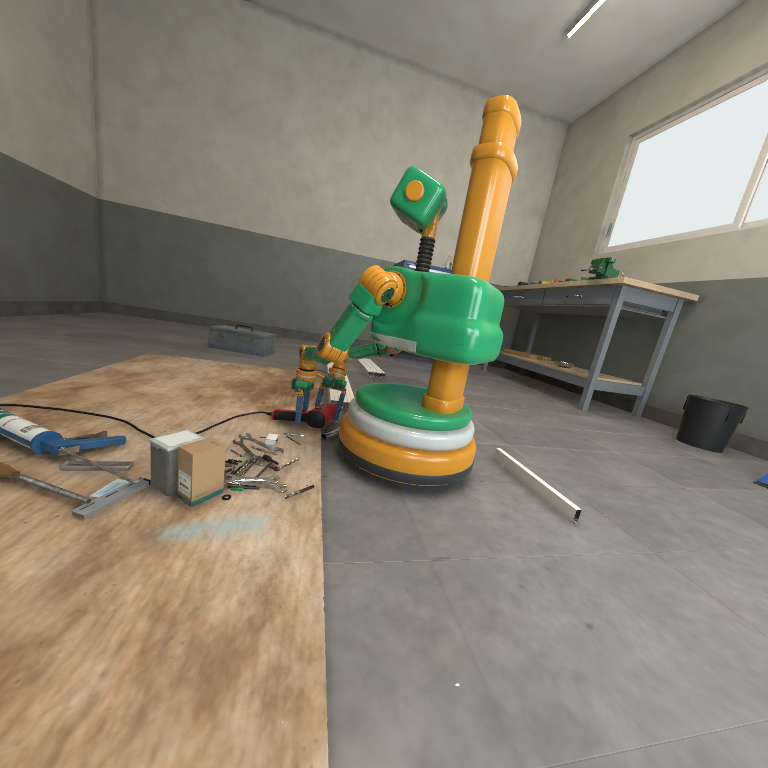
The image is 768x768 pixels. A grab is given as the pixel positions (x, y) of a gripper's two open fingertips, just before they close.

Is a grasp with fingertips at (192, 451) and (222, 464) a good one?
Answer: Yes

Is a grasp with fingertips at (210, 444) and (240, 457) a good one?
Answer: No

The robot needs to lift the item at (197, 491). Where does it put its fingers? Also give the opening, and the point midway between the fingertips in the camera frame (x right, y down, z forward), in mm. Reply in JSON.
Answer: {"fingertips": [[174, 461], [227, 459]], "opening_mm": 90, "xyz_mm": [-360, 152, 605]}

